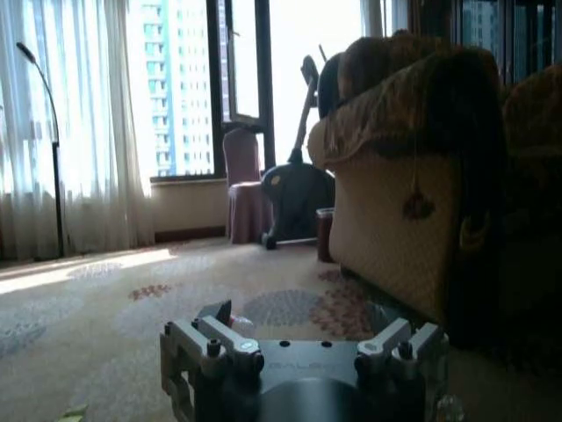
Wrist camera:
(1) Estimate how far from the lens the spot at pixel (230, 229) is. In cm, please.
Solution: 282.9 cm
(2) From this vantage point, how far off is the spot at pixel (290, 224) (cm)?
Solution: 247.5 cm
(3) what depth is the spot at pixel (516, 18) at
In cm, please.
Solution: 255.5 cm
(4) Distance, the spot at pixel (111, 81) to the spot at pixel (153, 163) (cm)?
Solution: 69.6 cm
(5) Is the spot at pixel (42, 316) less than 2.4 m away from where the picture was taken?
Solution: yes
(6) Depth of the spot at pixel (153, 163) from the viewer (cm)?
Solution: 307.4 cm
